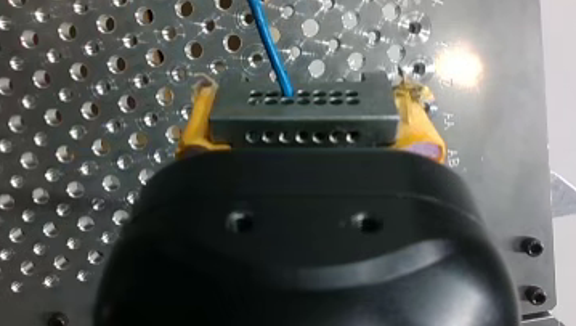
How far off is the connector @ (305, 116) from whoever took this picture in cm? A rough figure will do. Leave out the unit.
12

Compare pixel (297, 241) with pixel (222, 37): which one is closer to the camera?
pixel (297, 241)

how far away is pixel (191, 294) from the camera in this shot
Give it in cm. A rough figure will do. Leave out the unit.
7

